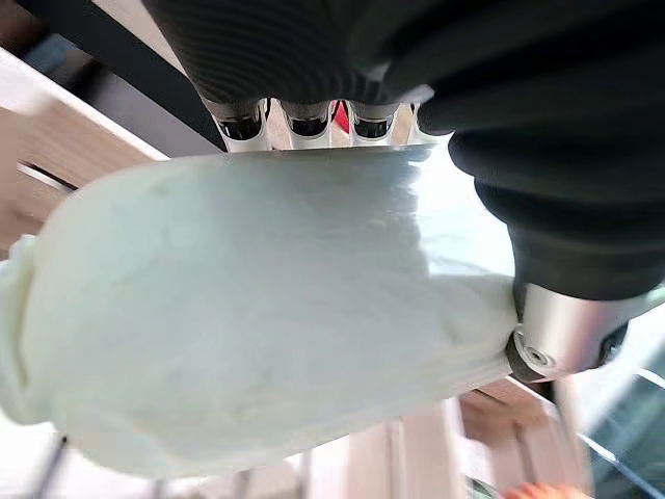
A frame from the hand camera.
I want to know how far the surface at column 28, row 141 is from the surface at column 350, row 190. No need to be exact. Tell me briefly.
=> About 23 cm, straight-line.
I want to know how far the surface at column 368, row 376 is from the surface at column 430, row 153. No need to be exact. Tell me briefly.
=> About 8 cm, straight-line.
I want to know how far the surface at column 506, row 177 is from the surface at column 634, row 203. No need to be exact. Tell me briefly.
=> About 2 cm, straight-line.
